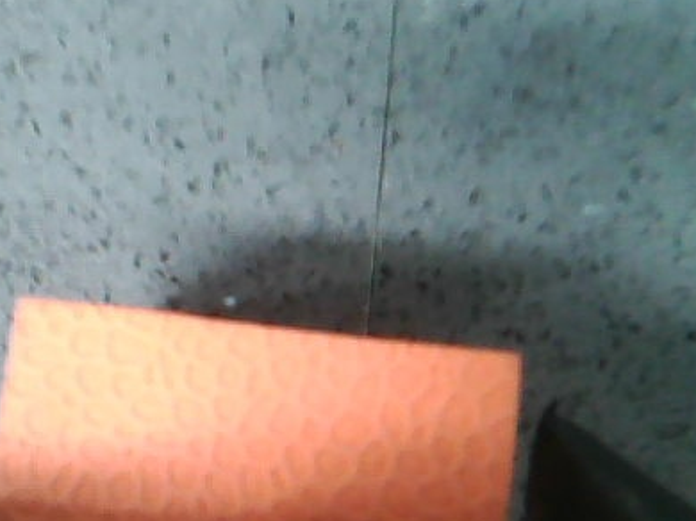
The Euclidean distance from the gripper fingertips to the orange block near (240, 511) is 20 millimetres.
